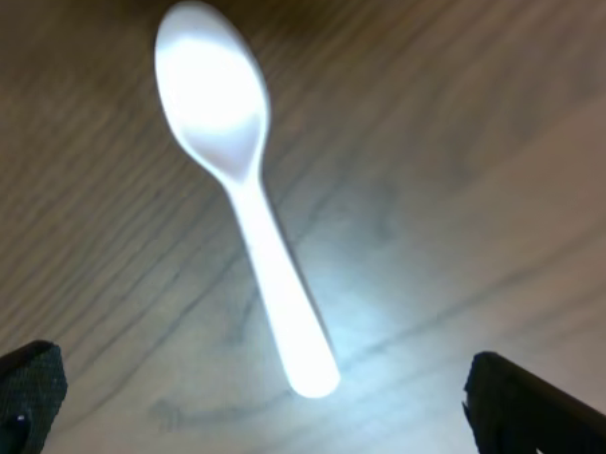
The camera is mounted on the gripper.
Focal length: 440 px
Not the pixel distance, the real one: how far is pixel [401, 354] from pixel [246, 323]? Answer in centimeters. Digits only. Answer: 7.0
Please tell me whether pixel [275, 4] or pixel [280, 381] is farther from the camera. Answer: pixel [280, 381]
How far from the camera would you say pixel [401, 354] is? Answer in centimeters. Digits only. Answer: 19.6
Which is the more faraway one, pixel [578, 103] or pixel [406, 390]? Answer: pixel [406, 390]
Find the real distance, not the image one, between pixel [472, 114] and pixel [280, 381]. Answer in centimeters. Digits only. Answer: 13.3
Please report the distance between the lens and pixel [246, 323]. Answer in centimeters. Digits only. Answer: 17.9
